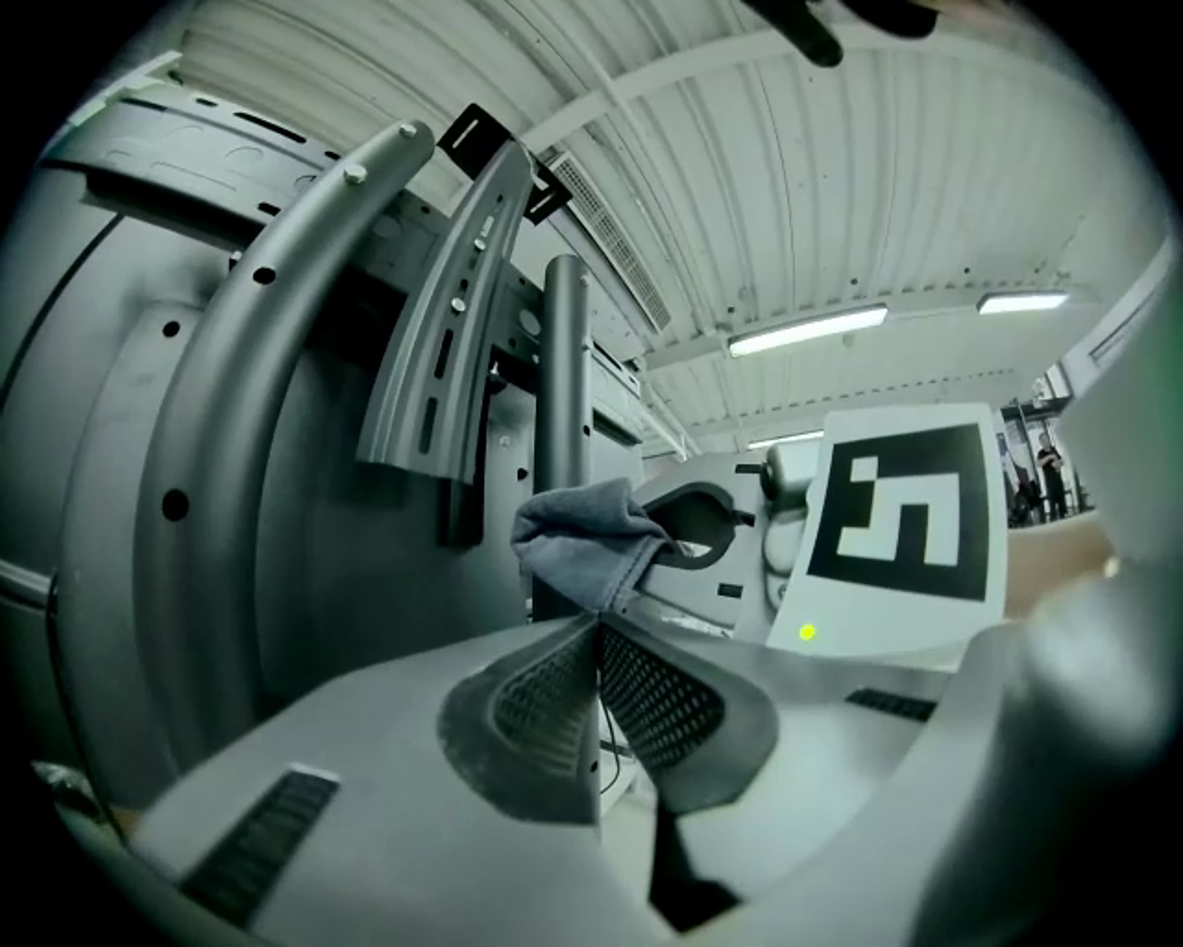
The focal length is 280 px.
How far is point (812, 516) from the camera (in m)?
0.080
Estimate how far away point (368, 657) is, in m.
0.128
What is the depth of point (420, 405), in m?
0.155
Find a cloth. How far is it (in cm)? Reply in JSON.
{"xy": [588, 537], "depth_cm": 15.2}
